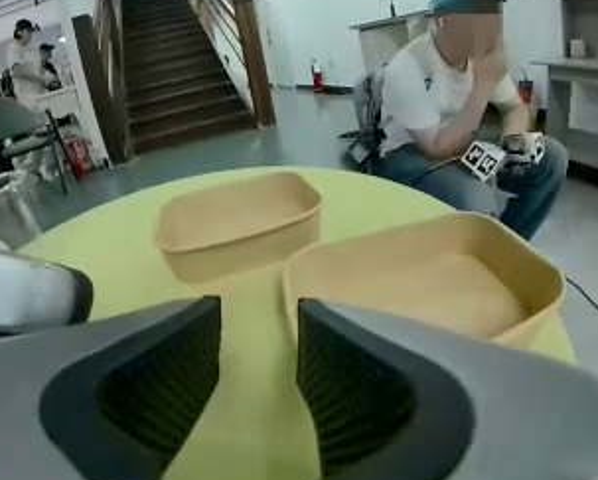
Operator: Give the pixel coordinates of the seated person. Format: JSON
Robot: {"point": [466, 111]}
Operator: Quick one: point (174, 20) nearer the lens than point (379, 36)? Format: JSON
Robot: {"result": false}
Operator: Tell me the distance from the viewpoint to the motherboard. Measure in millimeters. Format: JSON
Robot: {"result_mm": null}
